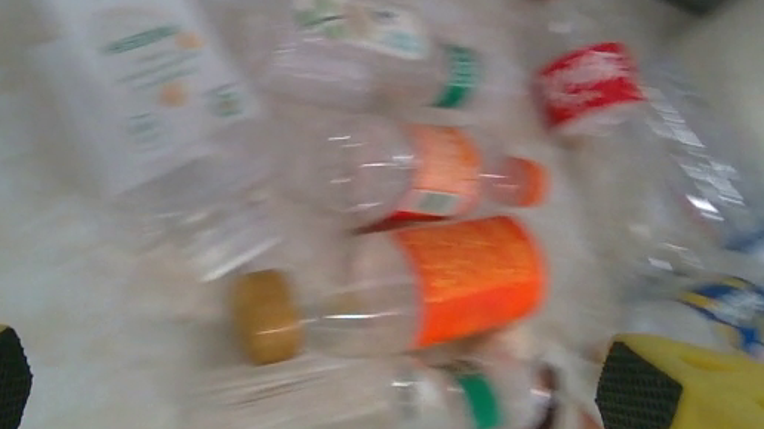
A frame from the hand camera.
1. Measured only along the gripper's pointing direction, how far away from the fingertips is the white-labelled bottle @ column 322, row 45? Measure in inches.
8.4 inches
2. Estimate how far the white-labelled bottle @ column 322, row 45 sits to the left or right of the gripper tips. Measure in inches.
right: 0.2 inches
